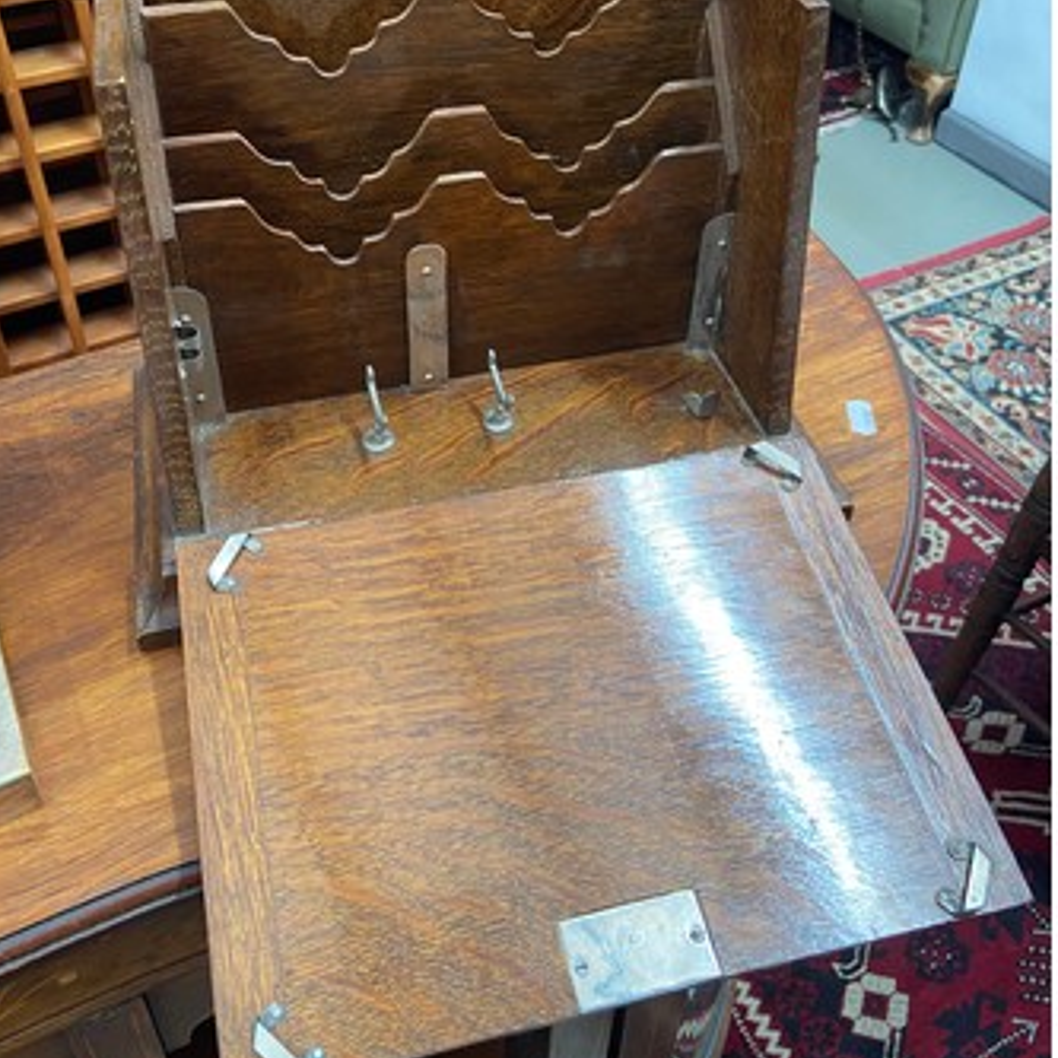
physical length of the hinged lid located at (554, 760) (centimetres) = 36.8
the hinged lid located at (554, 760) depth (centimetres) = 88.6
